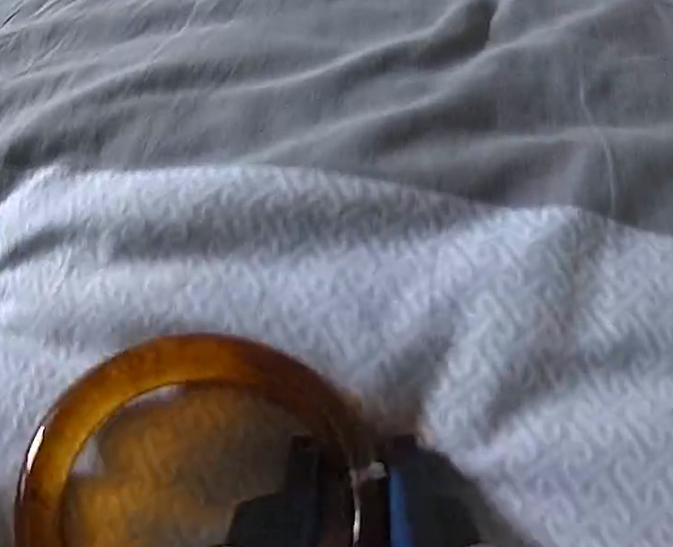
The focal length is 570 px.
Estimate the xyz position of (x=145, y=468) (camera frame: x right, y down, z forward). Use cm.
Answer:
(-3.9, 3.9, 10.4)

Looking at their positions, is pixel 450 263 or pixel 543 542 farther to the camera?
pixel 450 263

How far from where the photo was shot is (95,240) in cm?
13.5

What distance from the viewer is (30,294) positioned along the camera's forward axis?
4.98 inches

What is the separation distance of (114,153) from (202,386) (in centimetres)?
8.2

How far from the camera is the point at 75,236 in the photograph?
0.137 metres

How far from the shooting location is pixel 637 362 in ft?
0.350

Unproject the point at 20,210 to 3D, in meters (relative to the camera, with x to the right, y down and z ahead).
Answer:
(-0.091, -0.019, 0.144)

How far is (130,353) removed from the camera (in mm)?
111

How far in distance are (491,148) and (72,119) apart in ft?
0.432

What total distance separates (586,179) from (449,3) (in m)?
0.108

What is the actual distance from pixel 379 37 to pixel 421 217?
8.9 centimetres

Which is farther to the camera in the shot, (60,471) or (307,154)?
(307,154)

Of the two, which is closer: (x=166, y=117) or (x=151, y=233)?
(x=151, y=233)

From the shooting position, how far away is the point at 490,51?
7.05 inches

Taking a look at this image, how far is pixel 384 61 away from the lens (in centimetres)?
17.6

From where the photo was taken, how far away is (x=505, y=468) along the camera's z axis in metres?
0.097
